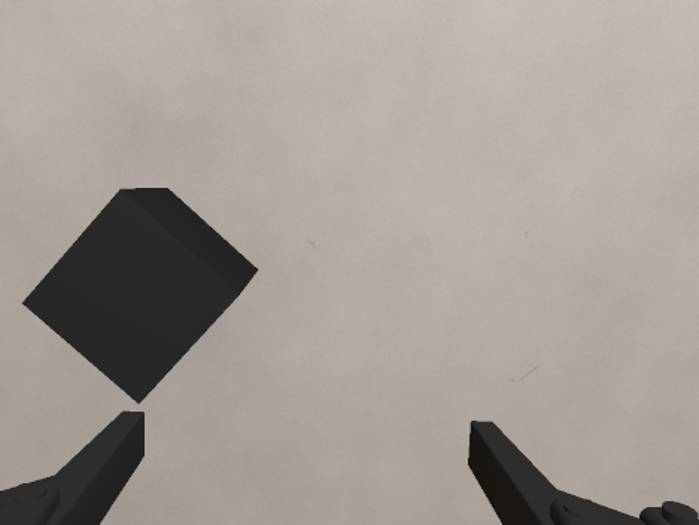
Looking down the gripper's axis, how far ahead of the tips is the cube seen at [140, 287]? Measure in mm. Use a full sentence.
To be level with the cube seen at [140, 287], the gripper must still advance 32 mm.

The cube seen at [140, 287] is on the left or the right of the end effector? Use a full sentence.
The cube seen at [140, 287] lies to the gripper's left.

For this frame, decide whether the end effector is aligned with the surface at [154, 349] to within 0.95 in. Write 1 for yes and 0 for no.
0

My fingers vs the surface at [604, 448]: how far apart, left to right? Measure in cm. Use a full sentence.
Measured left/right from the fingertips, the surface at [604, 448] sits 10.9 cm right.

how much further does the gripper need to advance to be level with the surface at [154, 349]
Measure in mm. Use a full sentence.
Counting only the direction the gripper points, the surface at [154, 349] is ahead of the jaw tips by 32 mm.

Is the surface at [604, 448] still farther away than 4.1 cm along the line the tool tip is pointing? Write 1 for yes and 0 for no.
1

